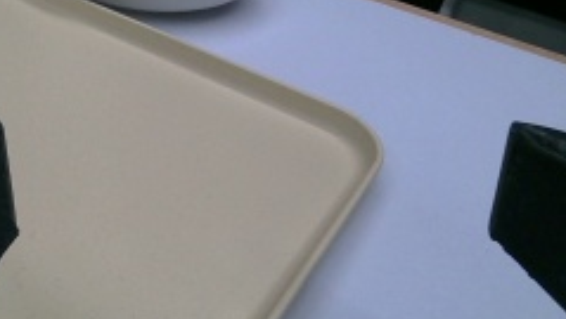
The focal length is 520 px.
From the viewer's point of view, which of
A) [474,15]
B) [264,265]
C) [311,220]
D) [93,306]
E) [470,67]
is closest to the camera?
[93,306]

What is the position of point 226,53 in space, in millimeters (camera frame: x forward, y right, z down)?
(314, -35, -66)

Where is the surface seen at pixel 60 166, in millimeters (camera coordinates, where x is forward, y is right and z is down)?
(200, -91, 3)

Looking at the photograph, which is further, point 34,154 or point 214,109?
point 214,109

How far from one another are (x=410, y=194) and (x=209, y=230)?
9.8 centimetres

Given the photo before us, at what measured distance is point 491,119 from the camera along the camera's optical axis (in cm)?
31.8

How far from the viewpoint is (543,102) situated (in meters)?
0.351

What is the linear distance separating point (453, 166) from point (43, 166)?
0.192m

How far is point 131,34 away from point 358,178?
157mm

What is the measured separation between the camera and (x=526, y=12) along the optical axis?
162.3cm

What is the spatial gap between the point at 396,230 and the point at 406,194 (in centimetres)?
2.6

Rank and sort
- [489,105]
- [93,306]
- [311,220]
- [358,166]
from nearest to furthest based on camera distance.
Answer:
[93,306]
[311,220]
[358,166]
[489,105]

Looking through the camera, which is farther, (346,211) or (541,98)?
(541,98)

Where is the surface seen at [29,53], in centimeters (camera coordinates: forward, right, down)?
(26.1, -13.8, -5.8)

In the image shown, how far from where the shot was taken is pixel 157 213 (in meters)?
0.192

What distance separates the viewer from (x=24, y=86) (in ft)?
0.775

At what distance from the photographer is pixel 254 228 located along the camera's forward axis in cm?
19.8

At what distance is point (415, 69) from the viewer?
0.352m

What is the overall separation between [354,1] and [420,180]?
9.12 inches

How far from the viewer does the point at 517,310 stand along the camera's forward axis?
0.202 meters

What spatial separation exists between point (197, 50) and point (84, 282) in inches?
6.04

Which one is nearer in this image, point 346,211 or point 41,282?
point 41,282

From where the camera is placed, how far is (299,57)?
0.329 meters
